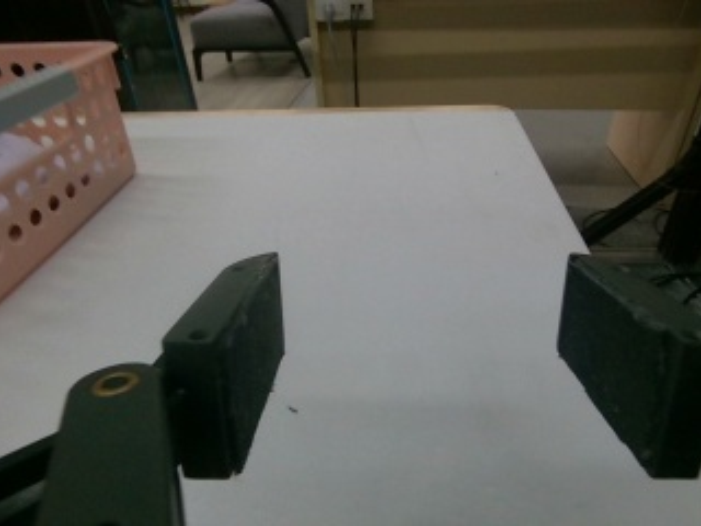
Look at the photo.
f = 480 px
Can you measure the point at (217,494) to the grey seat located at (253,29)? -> 343.9 cm
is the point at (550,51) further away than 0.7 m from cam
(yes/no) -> yes
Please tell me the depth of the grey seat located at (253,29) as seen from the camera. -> 313.5 cm
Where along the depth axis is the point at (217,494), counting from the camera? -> 14.1 cm
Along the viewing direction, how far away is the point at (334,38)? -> 143.9 cm
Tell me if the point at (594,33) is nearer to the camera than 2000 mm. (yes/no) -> yes
